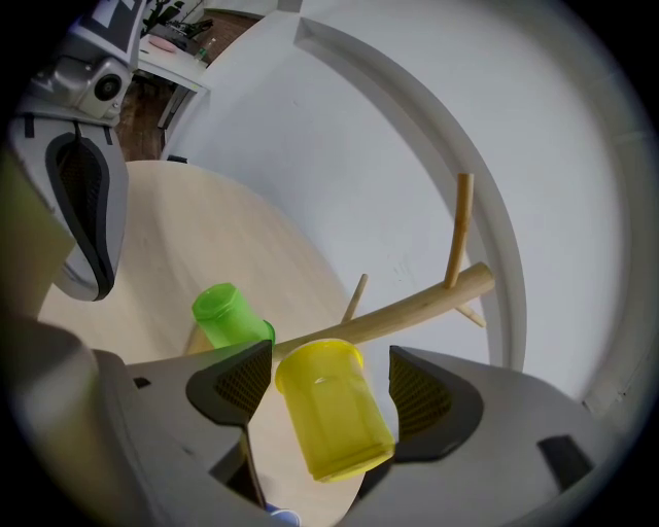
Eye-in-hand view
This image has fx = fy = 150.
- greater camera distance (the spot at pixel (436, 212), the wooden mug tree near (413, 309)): The spot at pixel (436, 212)
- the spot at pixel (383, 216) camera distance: 63.0 cm
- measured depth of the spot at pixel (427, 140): 48.9 cm
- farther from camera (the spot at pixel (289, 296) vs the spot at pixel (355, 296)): The spot at pixel (289, 296)
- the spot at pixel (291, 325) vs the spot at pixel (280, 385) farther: The spot at pixel (291, 325)
